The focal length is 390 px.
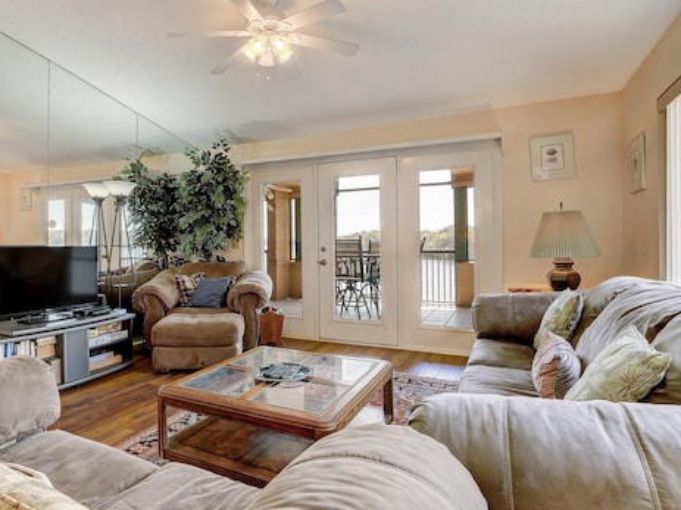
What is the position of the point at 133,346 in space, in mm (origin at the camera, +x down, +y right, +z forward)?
(898, -2056, 3715)

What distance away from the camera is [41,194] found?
297cm

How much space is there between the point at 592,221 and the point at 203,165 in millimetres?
3873

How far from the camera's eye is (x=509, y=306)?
8.76 ft

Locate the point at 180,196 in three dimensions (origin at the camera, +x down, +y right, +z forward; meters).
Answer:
(-0.67, -1.83, 4.28)

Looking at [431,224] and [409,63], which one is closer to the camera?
[409,63]

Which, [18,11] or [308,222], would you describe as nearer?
[18,11]

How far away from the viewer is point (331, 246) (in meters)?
4.42

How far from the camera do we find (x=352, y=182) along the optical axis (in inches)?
170

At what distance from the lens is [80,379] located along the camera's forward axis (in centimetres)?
281

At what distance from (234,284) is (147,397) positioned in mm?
1398

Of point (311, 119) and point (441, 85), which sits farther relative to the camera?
point (311, 119)

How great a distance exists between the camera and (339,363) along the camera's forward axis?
91.2 inches

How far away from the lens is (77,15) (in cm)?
217

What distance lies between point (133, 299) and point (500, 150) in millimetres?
3698

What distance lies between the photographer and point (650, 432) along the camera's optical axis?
0.76 metres

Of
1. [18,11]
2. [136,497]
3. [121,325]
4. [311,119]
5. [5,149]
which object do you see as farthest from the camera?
[311,119]

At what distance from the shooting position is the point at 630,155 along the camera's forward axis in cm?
322

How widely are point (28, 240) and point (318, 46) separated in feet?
8.75

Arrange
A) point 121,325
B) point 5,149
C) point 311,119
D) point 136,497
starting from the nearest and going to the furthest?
point 136,497 → point 5,149 → point 121,325 → point 311,119

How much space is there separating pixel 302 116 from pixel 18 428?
3.34 meters

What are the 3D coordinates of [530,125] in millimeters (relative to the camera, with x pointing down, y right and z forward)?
(-1162, 1673, 3663)

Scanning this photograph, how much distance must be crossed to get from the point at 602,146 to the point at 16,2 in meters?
4.30
